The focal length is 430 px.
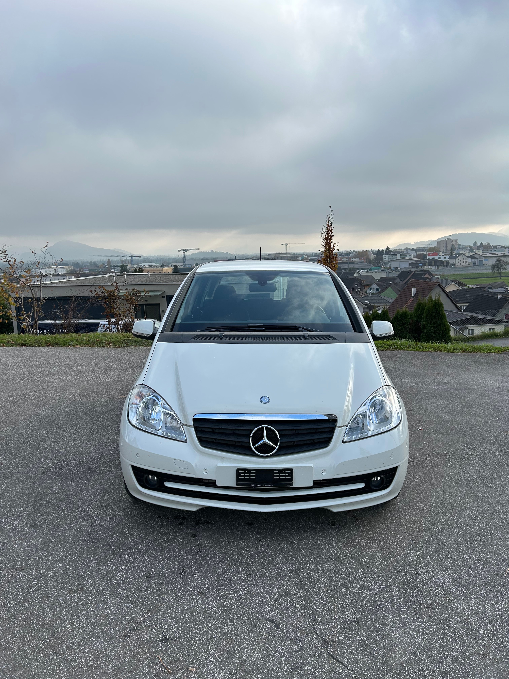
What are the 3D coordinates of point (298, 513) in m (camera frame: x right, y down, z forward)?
(0.29, 1.14, 2.80)

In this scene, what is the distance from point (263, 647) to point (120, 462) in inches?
68.5

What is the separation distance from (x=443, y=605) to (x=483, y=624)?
17 centimetres

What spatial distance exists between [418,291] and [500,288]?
85.2ft

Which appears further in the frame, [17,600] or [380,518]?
[380,518]

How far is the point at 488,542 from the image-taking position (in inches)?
99.3

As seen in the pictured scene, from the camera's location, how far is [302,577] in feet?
7.25

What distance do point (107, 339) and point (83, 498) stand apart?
6.38 m

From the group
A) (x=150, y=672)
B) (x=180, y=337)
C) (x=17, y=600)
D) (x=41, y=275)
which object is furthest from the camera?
(x=41, y=275)

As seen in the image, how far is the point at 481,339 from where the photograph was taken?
29156 millimetres

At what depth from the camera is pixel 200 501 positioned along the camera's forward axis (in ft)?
7.88

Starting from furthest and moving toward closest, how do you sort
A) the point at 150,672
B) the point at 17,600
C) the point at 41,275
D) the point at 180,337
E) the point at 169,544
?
the point at 41,275, the point at 180,337, the point at 169,544, the point at 17,600, the point at 150,672

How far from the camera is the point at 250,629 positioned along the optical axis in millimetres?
1890

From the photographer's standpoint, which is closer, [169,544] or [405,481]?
[169,544]

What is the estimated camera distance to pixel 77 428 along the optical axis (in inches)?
169

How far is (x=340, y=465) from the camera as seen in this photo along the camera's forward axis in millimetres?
2344

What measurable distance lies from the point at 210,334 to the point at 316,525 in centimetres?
147

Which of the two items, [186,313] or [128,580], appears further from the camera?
[186,313]

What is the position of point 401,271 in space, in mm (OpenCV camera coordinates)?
(18621, -8664, 53969)

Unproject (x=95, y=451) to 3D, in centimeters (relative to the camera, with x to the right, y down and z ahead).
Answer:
(-140, 99, 375)

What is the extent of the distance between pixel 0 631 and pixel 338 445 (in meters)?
1.81

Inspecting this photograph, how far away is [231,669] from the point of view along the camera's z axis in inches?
66.8

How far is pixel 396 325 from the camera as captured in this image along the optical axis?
19.2 metres
